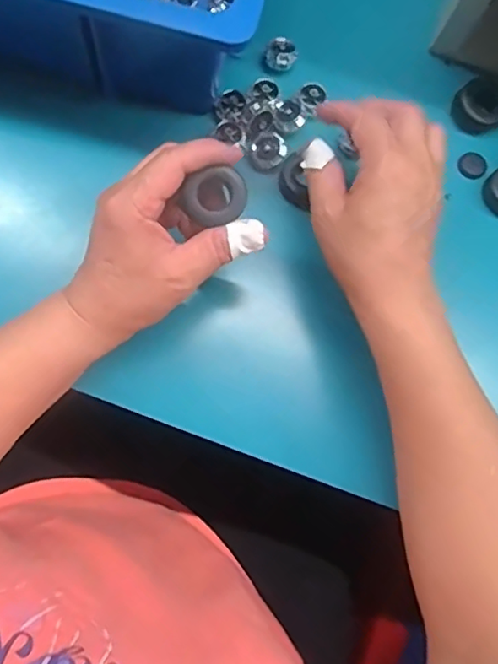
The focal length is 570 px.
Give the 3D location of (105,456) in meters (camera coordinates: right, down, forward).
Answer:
(-0.145, 0.124, 0.569)

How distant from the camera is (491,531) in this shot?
310 millimetres

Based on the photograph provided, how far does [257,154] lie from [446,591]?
29.4cm

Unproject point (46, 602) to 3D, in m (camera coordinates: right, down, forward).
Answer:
(-0.096, 0.127, 0.268)

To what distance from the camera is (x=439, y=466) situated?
333mm

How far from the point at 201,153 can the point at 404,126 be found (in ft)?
0.43

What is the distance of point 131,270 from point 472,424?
0.668 ft

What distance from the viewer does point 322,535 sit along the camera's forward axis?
544mm

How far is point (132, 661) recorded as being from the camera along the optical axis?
0.826ft

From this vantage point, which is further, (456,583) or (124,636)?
(456,583)

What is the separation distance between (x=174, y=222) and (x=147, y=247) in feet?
0.19

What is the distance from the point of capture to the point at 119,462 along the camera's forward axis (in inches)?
22.41

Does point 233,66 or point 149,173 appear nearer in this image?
point 149,173

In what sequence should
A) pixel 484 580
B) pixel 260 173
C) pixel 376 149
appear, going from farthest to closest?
pixel 260 173 > pixel 376 149 > pixel 484 580

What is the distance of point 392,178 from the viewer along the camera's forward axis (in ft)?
1.08

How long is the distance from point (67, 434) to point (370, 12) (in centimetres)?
52.8

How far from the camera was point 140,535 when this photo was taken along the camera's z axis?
43.3 cm

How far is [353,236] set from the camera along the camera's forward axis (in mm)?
339

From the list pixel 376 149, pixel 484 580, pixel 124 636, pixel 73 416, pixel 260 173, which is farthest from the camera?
pixel 73 416

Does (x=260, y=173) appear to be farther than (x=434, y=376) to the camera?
Yes

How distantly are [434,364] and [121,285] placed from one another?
18.2cm

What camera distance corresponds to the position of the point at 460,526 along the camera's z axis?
320 mm

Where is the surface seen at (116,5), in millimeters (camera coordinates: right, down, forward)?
(-75, -187, 308)
